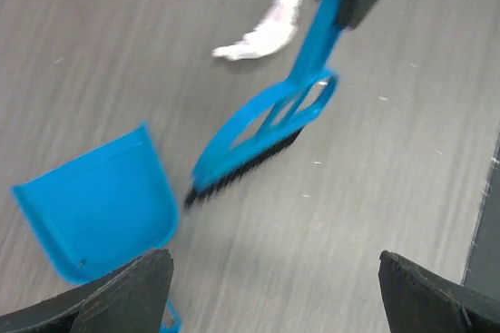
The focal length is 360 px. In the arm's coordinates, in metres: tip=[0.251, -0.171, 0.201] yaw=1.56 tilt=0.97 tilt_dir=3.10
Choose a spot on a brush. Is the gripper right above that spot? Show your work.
Brush: at (265, 140)
Going straight down, the gripper lands at: (267, 252)
Error right in the image ≈ -0.004 m
Error up in the image ≈ 0.064 m
Image right, in the arm's axes = (cos(yaw), sin(yaw)) = (cos(1.56), sin(1.56)) = (0.011, 1.000)
Image up, in the arm's axes = (-sin(yaw), cos(yaw)) = (-1.000, 0.011)
Move = error right × image right + error up × image up = -0.004 × (0.011, 1.000) + 0.064 × (-1.000, 0.011) = (-0.064, -0.003) m
Target = tip + move = (0.251, -0.171) + (-0.064, -0.003) = (0.187, -0.174) m
Distance to move = √((-0.064)² + (-0.003)²) = 0.064 m
Lined up (within 0.02 m)? 0.064 ≥ 0.02, so no
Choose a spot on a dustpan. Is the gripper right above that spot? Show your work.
Dustpan: at (102, 208)
Going straight down, the gripper lands at: (267, 252)
Error right in the image ≈ -0.150 m
Error up in the image ≈ 0.040 m
Image right, in the arm's axes = (cos(yaw), sin(yaw)) = (cos(1.56), sin(1.56)) = (0.011, 1.000)
Image up, in the arm's axes = (-sin(yaw), cos(yaw)) = (-1.000, 0.011)
Move = error right × image right + error up × image up = -0.150 × (0.011, 1.000) + 0.040 × (-1.000, 0.011) = (-0.042, -0.150) m
Target = tip + move = (0.251, -0.171) + (-0.042, -0.150) = (0.209, -0.321) m
Distance to move = √((-0.042)² + (-0.150)²) = 0.156 m
Lined up (within 0.02 m)? 0.156 ≥ 0.02, so no
